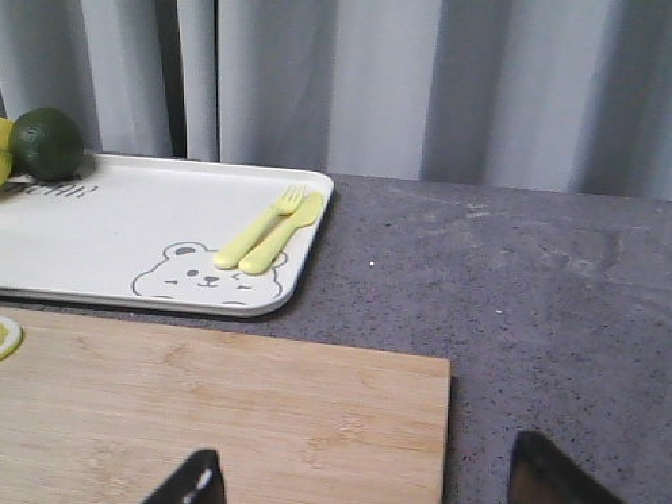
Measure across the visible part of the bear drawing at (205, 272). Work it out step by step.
Actual size ≈ 10.1 cm
Edges: (153, 267), (277, 280)
Size in the image = sqrt((277 - 153)^2 + (280 - 267)^2) = 125 px
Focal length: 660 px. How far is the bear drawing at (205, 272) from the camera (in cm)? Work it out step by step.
Depth = focal length * actual size / size in the image = 660 * 10.1 / 125 = 53.3 cm
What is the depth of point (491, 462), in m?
0.370
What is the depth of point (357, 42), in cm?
69.1
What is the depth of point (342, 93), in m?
0.724
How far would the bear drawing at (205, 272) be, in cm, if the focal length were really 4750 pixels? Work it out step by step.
Depth = focal length * actual size / size in the image = 4750 * 10.1 / 125 = 383.8 cm
